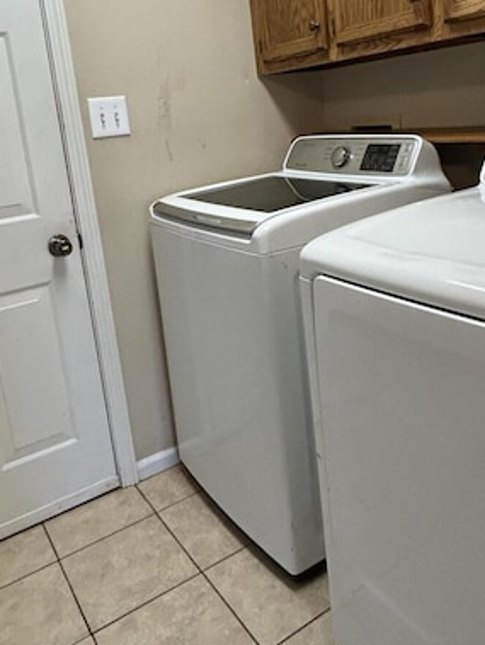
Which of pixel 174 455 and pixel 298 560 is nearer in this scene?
pixel 298 560

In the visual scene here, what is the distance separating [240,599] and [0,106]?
149 centimetres

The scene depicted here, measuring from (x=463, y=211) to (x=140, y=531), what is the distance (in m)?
1.38

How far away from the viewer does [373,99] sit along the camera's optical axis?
6.57 ft

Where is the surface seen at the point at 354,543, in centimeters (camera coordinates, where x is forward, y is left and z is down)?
(118, -21, 40)

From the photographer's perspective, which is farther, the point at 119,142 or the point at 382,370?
the point at 119,142

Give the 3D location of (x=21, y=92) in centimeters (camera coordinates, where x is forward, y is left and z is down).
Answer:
(159, 65, -69)

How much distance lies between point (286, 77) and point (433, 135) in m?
0.70

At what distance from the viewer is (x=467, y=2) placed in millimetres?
1222

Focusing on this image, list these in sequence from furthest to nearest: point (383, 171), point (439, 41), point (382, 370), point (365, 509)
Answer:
point (383, 171), point (439, 41), point (365, 509), point (382, 370)

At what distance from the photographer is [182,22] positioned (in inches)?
69.5

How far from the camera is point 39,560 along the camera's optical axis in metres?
1.85

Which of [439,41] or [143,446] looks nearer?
[439,41]

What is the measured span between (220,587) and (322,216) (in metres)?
1.02

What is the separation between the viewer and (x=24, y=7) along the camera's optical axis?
1518 mm

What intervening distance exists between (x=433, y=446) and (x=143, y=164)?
4.38 feet

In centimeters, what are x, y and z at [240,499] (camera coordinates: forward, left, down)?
(173, 0, 46)

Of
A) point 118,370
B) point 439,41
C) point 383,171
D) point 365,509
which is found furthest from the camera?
point 118,370

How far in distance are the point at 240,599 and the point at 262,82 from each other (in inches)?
63.8

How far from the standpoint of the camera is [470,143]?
1.73 meters

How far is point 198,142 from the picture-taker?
1.91 metres

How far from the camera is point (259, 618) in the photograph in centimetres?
158

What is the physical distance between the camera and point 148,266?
6.43 ft
